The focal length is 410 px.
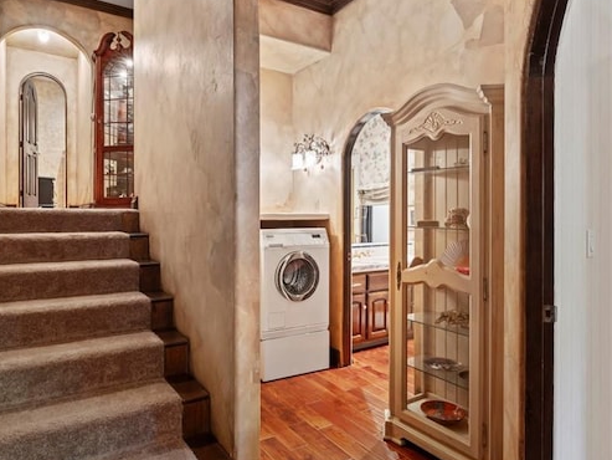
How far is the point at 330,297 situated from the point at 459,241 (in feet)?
5.55

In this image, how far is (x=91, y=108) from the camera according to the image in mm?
5024

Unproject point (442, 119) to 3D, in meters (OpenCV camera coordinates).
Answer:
(0.72, -0.58, 2.20)

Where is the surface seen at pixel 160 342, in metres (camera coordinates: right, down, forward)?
(-0.79, 0.61, 2.22)

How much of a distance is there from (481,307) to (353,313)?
1.95m

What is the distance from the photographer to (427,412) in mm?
2422

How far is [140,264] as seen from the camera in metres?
2.68

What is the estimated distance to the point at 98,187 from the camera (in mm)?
4721

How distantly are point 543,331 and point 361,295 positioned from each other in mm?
2394

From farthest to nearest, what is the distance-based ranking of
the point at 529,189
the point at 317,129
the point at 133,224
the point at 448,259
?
1. the point at 317,129
2. the point at 133,224
3. the point at 448,259
4. the point at 529,189

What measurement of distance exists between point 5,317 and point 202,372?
1041mm

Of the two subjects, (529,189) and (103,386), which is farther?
(103,386)

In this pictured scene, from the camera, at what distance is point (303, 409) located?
2846 millimetres

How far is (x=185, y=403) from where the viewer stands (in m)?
2.01

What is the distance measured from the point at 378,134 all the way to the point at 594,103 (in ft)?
9.62

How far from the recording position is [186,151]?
2.34m

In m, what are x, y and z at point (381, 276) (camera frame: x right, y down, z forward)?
(0.73, 0.45, 4.08)

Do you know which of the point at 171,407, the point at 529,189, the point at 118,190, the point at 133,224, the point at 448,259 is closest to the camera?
the point at 529,189

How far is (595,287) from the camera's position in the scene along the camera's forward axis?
1.89m

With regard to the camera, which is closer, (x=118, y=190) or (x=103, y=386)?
(x=103, y=386)

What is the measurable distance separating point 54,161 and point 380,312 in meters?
6.08

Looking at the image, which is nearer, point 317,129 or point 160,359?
point 160,359

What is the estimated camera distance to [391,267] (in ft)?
8.39
